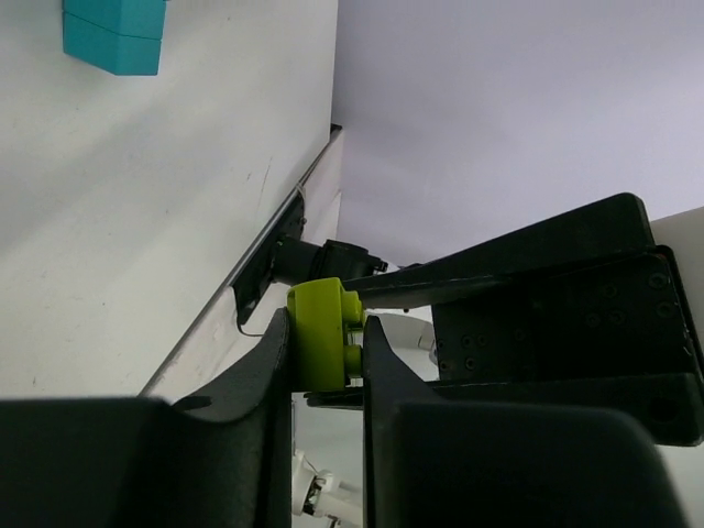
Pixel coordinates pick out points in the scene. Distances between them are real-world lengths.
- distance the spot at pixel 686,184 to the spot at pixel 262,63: 62.2 cm
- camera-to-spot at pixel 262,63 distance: 41.8 cm
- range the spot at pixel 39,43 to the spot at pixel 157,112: 9.3 cm
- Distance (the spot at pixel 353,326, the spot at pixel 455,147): 62.7 cm
